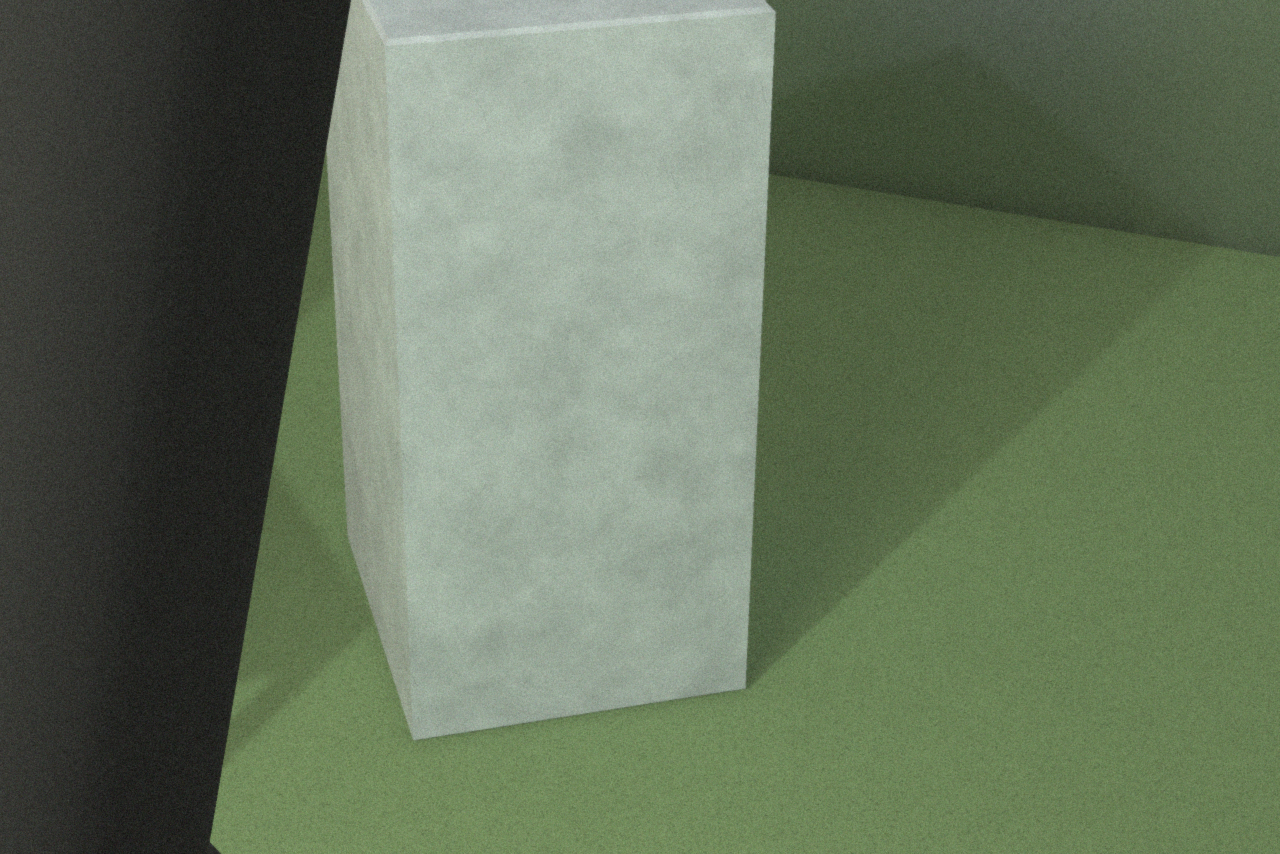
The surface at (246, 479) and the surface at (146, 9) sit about 9.2 centimetres from each other.
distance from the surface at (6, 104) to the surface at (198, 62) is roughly 3.2 centimetres
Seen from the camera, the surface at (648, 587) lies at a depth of 218.4 centimetres.
